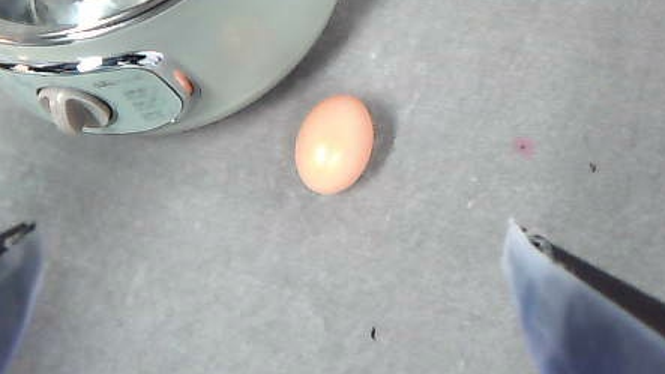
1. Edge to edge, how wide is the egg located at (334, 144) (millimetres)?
45 mm
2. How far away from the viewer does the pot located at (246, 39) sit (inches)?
14.2 in
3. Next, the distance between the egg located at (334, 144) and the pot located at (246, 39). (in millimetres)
74 mm
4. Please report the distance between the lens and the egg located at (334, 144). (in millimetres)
370 mm
